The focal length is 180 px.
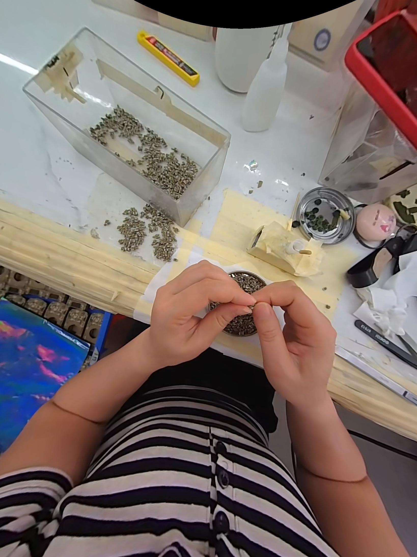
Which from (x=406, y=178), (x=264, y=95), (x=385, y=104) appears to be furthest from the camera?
(x=406, y=178)

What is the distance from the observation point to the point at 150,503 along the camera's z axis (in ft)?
0.48

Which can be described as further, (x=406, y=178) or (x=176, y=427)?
(x=406, y=178)

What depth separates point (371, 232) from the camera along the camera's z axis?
0.23 meters

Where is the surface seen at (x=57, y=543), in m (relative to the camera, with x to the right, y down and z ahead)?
(-0.093, 0.164, 0.110)

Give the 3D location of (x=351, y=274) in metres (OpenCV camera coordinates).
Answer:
(0.188, -0.005, 0.235)

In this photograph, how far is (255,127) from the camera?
9.78 inches

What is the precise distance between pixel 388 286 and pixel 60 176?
0.46 metres

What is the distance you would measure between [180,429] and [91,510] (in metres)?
0.09

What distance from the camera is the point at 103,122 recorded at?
23.3cm

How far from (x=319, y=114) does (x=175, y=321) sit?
35.7 centimetres

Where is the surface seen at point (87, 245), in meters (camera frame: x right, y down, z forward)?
(-0.150, -0.041, 0.222)

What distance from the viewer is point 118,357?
21.9 cm

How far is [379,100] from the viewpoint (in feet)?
0.60

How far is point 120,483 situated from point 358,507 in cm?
27.8

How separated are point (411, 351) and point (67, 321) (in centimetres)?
68.5

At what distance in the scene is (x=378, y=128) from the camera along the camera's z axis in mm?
208

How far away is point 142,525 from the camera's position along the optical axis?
0.13 meters

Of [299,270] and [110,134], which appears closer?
[299,270]

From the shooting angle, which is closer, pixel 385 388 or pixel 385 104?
pixel 385 104

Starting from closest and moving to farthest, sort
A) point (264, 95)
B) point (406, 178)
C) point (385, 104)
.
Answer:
1. point (385, 104)
2. point (264, 95)
3. point (406, 178)

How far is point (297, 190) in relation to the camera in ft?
0.83

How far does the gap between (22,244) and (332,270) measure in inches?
15.56
